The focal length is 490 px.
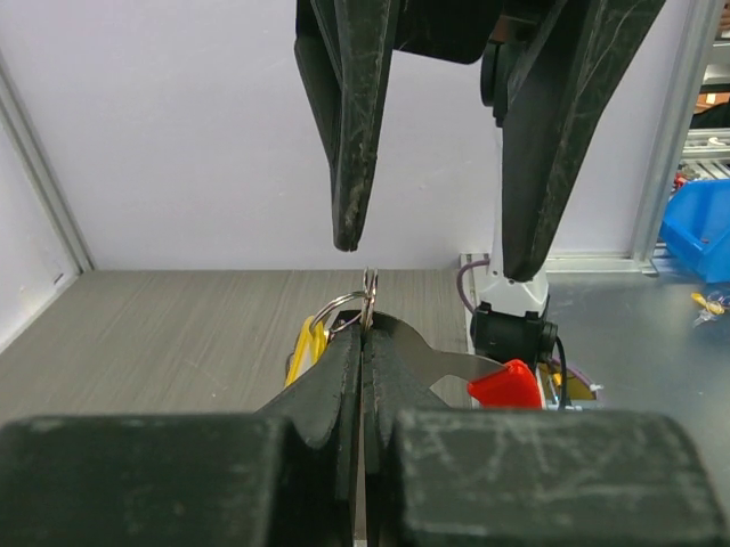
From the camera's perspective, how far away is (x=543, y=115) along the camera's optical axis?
11.9cm

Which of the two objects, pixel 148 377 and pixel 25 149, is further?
pixel 25 149

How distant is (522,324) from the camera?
1.650 ft

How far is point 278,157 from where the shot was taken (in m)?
0.798

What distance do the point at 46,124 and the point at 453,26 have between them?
0.882 m

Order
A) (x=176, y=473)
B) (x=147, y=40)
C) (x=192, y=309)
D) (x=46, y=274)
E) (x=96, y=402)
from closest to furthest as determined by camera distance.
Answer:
(x=176, y=473), (x=96, y=402), (x=147, y=40), (x=192, y=309), (x=46, y=274)

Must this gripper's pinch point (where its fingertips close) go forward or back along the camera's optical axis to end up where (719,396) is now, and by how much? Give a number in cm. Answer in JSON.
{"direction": "forward", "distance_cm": 42.1}

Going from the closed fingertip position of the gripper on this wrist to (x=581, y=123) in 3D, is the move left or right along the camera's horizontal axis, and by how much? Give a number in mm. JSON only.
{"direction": "right", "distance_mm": 51}

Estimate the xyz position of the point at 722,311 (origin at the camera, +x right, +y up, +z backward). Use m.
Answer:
(0.506, -0.054, -0.687)

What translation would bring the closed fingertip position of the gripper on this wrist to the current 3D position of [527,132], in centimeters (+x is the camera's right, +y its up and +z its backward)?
(4.3, 5.5, 2.2)

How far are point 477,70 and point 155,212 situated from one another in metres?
0.594

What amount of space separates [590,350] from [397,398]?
641mm

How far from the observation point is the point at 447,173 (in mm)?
779

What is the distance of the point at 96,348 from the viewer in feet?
2.445

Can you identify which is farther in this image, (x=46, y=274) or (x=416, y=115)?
(x=46, y=274)

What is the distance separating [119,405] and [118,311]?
225 mm

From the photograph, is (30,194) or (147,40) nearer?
(147,40)

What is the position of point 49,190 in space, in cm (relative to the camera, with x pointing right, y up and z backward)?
(-55.7, 14.6, -86.8)

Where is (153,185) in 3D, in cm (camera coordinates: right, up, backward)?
(-36.6, 15.3, -85.3)

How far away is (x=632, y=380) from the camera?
604mm

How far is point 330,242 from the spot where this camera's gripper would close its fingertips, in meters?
0.730

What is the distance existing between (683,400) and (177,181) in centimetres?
80.8

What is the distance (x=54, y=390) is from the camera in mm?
678

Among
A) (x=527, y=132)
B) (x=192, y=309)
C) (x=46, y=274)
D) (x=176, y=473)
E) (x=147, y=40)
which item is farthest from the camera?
(x=46, y=274)

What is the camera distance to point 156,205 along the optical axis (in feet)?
2.872

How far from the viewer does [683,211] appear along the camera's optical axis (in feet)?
2.677

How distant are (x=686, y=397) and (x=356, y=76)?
0.633 meters
